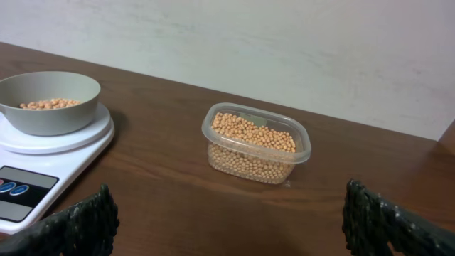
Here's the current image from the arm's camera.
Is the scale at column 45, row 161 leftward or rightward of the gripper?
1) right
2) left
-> 2
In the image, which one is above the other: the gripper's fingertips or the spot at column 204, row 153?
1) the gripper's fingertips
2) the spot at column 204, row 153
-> 2
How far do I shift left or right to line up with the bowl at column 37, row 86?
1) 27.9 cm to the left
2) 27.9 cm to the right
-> 1
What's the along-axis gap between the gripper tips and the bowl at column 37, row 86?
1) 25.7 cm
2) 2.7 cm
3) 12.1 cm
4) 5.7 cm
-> 1
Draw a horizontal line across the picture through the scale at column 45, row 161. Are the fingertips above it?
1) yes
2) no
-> 2
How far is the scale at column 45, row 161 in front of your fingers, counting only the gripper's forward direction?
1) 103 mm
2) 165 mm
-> 2
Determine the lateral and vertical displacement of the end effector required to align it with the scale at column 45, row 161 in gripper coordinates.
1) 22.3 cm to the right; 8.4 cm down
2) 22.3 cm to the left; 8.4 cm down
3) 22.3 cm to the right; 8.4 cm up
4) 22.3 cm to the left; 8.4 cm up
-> 2
